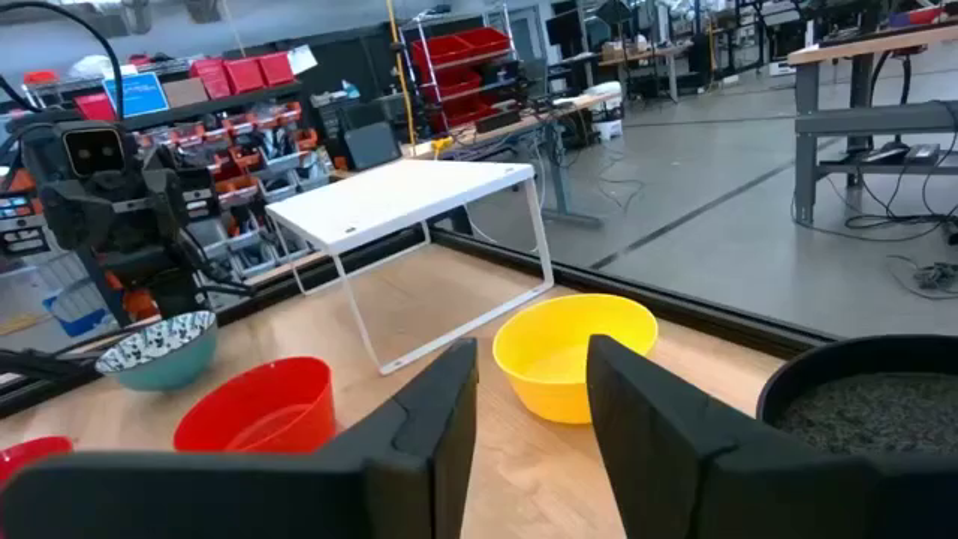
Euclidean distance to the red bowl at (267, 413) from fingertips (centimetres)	38.8
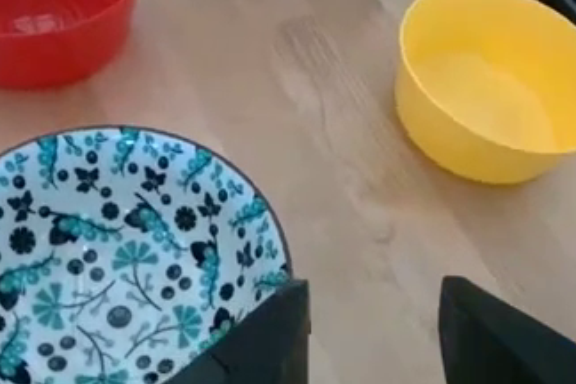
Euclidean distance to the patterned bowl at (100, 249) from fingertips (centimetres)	15.7
